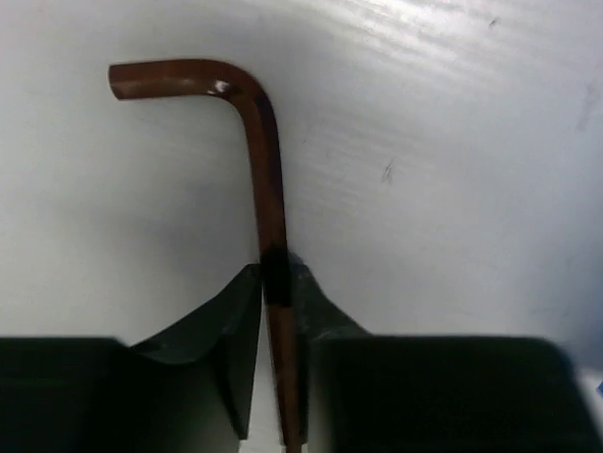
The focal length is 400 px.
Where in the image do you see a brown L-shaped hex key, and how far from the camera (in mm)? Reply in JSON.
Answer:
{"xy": [269, 183], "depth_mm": 131}

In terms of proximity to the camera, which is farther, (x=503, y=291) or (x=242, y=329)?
(x=503, y=291)

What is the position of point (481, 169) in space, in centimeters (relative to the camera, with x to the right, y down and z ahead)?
(6.0, -1.9, 13.5)

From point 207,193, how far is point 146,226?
26 millimetres

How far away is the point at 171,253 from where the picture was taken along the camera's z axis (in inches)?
5.72

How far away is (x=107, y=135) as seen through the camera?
4.96 inches

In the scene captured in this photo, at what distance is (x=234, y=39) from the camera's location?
0.115 m

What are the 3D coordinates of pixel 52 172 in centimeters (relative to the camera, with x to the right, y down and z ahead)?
(-8.3, -1.8, 13.1)

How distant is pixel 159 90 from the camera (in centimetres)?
11.6

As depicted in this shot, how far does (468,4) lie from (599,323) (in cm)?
13.7

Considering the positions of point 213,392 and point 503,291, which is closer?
point 213,392

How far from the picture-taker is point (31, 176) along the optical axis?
0.430ft

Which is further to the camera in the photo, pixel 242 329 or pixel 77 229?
pixel 77 229

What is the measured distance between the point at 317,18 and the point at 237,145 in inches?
1.73

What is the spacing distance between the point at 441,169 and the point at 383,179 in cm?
1.9

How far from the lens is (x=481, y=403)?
0.031 metres

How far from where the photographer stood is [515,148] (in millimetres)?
132

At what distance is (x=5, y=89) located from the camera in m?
0.119
